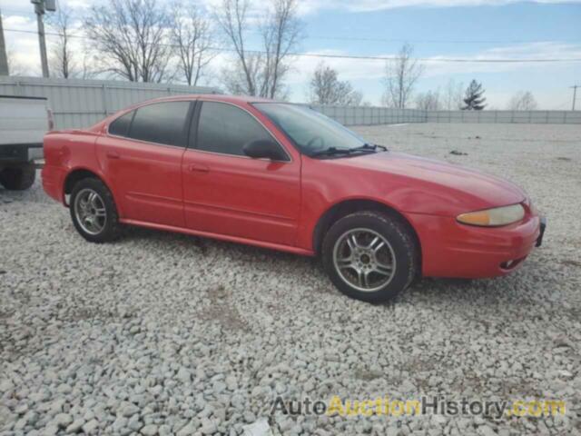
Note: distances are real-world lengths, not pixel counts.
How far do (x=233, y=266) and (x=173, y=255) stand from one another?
687mm

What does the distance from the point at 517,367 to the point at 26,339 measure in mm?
3047

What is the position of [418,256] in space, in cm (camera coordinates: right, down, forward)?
(94, 28, 333)

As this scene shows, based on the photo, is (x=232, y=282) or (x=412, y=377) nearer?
(x=412, y=377)

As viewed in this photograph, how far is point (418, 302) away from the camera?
348 cm

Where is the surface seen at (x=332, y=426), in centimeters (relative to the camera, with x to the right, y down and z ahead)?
(21, 101, 221)

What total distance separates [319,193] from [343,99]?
61126mm

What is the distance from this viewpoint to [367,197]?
132 inches

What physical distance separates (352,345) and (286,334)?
0.45m

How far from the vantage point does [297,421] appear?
2238mm

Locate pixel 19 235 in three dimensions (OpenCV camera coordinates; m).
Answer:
(-3.03, 0.20, 5.08)

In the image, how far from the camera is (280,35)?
42312 mm

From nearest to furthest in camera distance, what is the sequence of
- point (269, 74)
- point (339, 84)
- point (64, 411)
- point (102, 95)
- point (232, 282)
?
point (64, 411), point (232, 282), point (102, 95), point (269, 74), point (339, 84)

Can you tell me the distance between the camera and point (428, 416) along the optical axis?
229 cm

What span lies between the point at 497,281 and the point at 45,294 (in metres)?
3.70

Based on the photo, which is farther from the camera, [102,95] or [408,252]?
[102,95]

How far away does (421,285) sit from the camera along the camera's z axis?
378 cm

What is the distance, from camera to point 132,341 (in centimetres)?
291

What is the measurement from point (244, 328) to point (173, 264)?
4.62 feet

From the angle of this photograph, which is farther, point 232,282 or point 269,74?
point 269,74

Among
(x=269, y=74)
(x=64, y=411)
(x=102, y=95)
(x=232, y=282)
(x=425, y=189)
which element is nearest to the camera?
(x=64, y=411)

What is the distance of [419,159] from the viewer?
4051 millimetres

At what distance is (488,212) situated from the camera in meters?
3.14
